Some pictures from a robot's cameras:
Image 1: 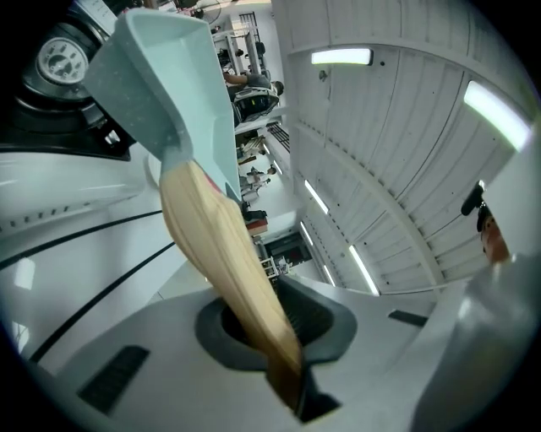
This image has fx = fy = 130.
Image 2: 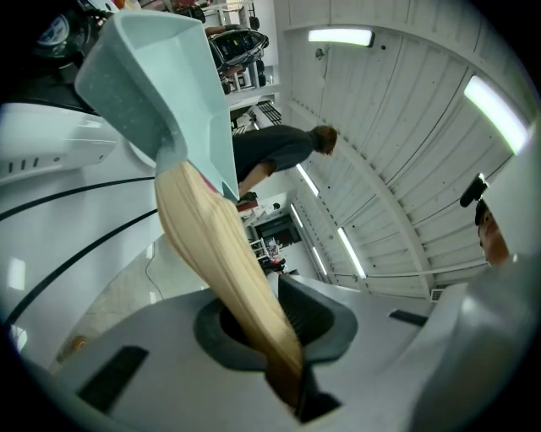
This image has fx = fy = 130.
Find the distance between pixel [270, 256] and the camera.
about 3.80 meters
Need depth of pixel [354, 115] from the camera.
about 1.50 meters
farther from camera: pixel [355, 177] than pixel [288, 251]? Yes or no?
no
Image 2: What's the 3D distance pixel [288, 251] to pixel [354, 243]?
about 2.78 meters
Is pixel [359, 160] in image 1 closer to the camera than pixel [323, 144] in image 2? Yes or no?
no
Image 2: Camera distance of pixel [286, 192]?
about 4.62 meters
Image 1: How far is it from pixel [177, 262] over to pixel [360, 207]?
about 2.94 meters
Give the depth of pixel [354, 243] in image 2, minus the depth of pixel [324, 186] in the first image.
-0.64 meters
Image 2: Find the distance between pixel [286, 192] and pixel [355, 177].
about 2.70 meters
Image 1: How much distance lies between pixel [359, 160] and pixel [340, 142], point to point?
about 0.59 meters
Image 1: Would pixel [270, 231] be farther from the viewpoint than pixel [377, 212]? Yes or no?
yes
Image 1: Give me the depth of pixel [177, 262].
about 0.22 meters
